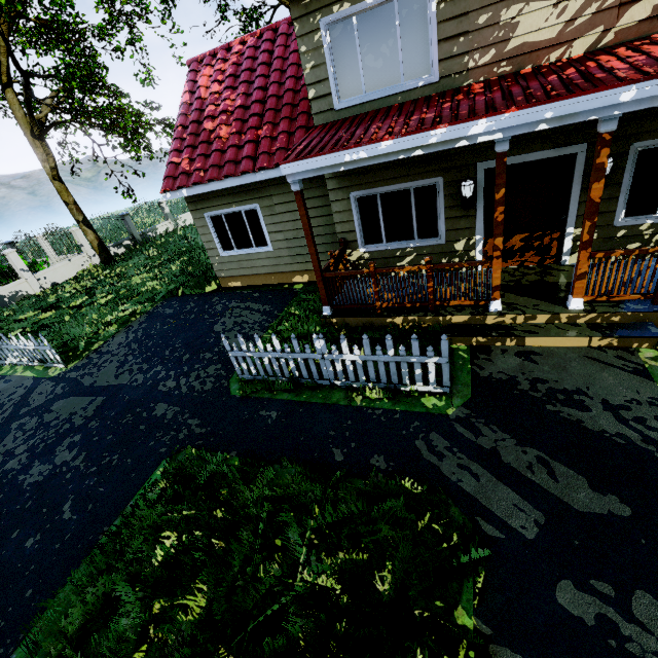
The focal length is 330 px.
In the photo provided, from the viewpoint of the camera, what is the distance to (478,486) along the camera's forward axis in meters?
3.84

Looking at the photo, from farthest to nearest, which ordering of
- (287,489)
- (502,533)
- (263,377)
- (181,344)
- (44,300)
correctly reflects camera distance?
(44,300) > (181,344) > (263,377) > (287,489) > (502,533)

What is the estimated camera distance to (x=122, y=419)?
6426mm

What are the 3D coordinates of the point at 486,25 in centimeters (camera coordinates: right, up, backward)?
(255, 491, -532)

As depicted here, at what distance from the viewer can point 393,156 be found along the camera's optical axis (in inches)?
199

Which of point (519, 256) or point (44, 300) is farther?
point (44, 300)

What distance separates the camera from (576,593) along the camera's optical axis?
289 centimetres

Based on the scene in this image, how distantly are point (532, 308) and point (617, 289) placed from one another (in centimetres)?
148

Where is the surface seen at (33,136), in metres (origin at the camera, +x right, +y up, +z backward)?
(-12.81, 8.35, -14.26)

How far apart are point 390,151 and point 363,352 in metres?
3.49

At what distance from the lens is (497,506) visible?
3.62 m

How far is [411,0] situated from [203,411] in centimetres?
796

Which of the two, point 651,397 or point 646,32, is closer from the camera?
point 651,397

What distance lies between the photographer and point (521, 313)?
5715 mm

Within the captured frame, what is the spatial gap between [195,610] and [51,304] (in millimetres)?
16909

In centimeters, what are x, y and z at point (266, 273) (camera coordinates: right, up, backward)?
(-201, 178, -1063)

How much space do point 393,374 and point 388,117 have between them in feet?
14.6

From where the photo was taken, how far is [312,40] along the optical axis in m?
6.17

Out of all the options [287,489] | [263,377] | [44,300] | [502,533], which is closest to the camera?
[502,533]

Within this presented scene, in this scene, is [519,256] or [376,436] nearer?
[376,436]

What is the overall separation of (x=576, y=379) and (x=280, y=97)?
923 centimetres

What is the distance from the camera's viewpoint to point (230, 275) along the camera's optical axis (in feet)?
36.4

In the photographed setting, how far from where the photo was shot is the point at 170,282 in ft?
41.9
